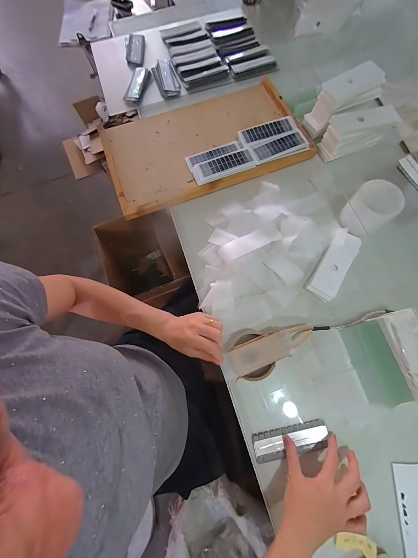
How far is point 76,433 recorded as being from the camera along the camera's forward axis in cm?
22.6

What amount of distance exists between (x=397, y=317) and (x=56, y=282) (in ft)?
1.976

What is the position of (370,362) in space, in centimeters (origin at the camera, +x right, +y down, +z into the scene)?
(30.3, 15.5, 39.6)

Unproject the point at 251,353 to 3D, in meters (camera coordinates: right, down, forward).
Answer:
(0.080, 0.134, 0.403)

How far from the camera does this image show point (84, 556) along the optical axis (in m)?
0.193

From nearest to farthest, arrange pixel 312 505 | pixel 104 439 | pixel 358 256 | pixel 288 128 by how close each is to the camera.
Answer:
pixel 104 439
pixel 312 505
pixel 358 256
pixel 288 128

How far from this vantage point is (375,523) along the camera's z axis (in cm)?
33.9

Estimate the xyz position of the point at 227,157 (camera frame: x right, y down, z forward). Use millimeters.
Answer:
(49, -293, 548)

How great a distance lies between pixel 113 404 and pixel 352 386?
0.407 metres

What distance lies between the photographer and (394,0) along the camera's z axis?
79.7 centimetres

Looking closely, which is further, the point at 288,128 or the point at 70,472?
the point at 288,128

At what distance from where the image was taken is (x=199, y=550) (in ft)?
2.312

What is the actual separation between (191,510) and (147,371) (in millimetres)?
694

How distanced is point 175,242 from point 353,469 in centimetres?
83.0

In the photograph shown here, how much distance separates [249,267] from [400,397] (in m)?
0.347

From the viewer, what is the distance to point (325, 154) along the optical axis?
563 millimetres

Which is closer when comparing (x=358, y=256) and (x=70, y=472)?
(x=70, y=472)

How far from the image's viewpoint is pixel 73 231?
4.526 ft

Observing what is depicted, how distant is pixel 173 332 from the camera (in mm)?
403

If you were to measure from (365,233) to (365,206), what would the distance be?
0.061 metres

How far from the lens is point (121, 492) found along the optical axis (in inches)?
9.54

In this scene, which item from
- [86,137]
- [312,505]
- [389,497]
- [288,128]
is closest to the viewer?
[312,505]
